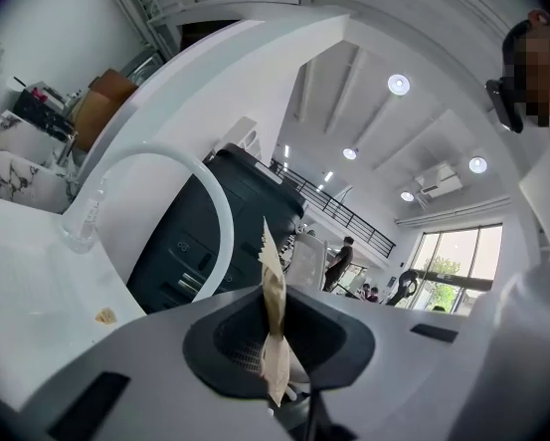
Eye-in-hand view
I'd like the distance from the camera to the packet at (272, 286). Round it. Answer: approximately 0.1 metres
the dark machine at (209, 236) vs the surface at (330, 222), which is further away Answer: the surface at (330, 222)
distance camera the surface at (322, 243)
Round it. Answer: approximately 0.5 metres
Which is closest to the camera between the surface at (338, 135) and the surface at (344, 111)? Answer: the surface at (344, 111)
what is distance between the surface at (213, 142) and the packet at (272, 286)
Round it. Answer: approximately 0.6 metres
